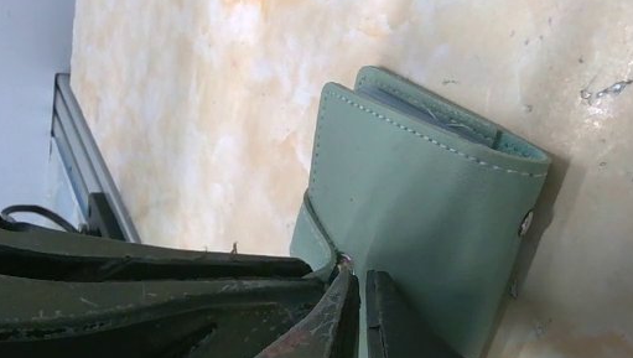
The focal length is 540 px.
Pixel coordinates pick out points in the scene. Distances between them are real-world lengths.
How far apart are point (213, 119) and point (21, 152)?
451 millimetres

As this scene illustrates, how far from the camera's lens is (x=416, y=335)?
0.309 ft

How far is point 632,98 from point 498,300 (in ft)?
0.183

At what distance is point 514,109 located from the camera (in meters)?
0.128

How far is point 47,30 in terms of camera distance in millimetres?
578

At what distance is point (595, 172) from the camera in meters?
0.111

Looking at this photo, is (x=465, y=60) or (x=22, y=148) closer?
(x=465, y=60)

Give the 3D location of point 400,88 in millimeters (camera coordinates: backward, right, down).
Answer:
(-157, 25, -26)

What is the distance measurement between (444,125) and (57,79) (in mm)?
563

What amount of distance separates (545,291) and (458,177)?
0.112 feet

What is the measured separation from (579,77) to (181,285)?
0.338 ft

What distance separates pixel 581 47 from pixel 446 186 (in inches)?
1.71

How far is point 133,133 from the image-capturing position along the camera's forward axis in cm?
39.7

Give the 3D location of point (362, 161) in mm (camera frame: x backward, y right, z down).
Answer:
(-153, 13, -5)

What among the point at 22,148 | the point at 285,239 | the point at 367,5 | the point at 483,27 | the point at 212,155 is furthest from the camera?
the point at 22,148

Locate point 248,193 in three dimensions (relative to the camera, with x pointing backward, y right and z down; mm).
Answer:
(-250, -30, 7)

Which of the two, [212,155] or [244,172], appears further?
[212,155]

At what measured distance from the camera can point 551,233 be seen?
0.120 meters

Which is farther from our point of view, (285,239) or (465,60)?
(285,239)

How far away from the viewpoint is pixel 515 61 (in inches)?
5.03

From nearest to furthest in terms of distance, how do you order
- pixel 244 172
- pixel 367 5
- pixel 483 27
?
1. pixel 483 27
2. pixel 367 5
3. pixel 244 172

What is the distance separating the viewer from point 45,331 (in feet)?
0.341

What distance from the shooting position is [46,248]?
0.419 ft
